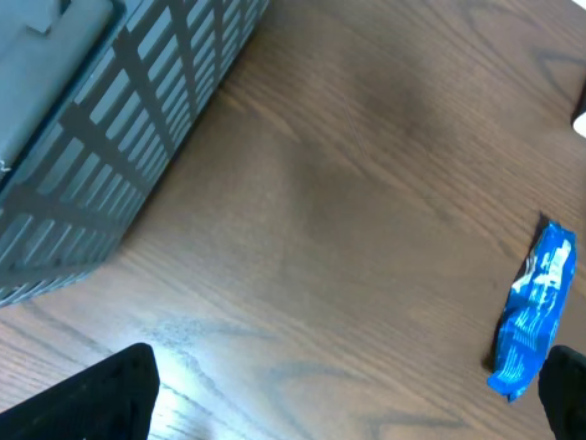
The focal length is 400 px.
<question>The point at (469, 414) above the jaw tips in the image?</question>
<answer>no</answer>
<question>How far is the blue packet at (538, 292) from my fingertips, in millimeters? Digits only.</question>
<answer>411</answer>
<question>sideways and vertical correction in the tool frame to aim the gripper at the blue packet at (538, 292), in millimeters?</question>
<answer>right: 212, then down: 191</answer>
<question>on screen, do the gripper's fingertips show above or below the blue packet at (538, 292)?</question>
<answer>below</answer>
